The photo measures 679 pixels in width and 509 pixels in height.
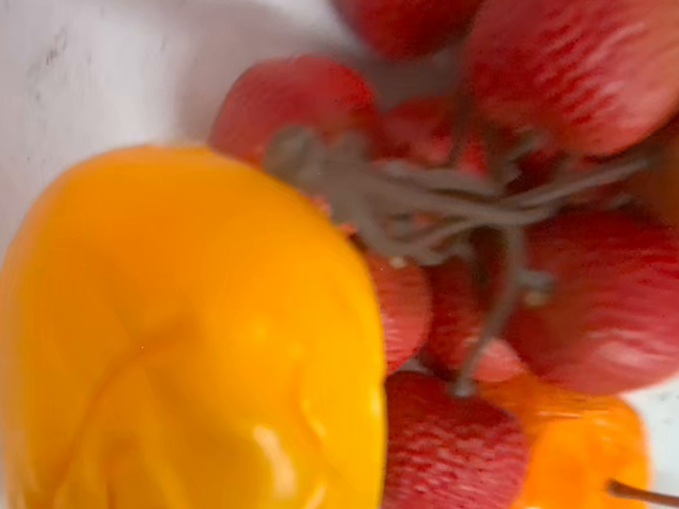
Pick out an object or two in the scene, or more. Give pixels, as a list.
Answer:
- yellow-orange elongated fruit (188, 402)

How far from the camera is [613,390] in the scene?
0.154 meters

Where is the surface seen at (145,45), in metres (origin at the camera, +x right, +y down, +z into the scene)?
(-0.044, -0.045, 0.146)

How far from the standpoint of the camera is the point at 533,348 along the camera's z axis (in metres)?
0.153

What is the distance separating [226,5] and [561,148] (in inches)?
3.07

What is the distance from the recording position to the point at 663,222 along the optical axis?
0.489ft

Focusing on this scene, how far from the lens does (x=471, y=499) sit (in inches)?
6.43

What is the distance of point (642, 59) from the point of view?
13.0cm

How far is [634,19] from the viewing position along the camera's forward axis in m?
0.129

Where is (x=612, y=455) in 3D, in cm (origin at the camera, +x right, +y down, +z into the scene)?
(6.6, 5.0, 19.7)

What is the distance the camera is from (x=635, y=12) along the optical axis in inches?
5.09

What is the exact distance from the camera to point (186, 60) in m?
0.153
